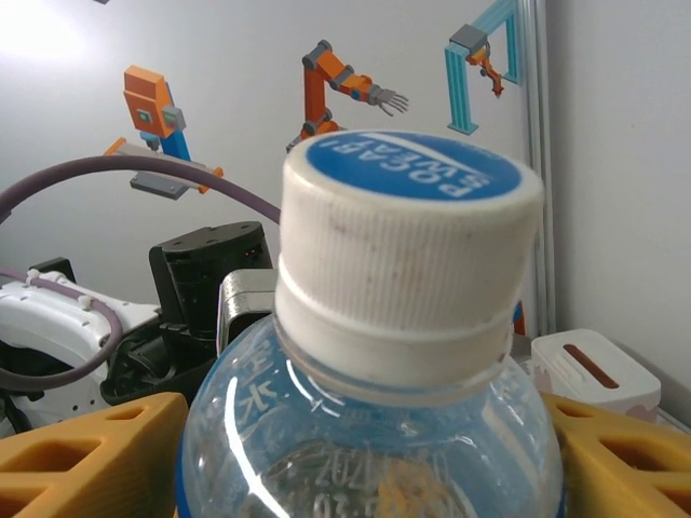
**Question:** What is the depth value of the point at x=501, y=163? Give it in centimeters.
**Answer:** 6.8 cm

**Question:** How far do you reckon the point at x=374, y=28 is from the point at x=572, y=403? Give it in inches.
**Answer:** 29.3 in

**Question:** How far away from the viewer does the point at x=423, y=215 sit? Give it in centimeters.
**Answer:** 5.2 cm

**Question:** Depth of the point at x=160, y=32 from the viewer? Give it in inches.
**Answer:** 25.4 in

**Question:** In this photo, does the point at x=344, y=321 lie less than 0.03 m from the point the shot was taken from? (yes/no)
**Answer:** no

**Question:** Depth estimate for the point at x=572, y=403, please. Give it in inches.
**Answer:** 3.3 in

